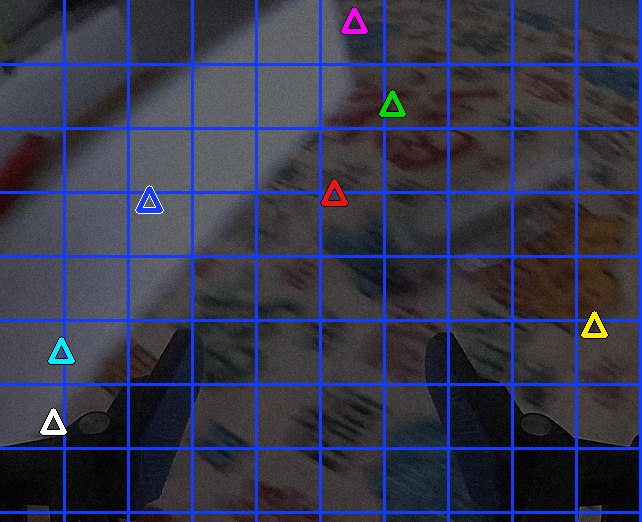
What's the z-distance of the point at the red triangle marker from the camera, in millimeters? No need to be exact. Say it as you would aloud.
two hundred sixty-three millimetres
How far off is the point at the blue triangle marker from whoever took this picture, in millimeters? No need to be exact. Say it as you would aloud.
two hundred twenty-three millimetres
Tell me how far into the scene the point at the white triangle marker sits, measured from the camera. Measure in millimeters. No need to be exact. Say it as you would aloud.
one hundred ninety-nine millimetres
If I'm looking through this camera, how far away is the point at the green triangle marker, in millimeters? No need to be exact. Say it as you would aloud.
three hundred ten millimetres
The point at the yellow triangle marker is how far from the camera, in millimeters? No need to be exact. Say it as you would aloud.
one hundred seventy-six millimetres
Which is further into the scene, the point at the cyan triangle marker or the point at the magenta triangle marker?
the point at the magenta triangle marker
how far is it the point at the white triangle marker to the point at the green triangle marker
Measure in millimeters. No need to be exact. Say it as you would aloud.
three hundred nineteen millimetres
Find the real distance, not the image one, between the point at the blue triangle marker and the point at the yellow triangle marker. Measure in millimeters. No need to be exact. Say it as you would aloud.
two hundred forty-one millimetres
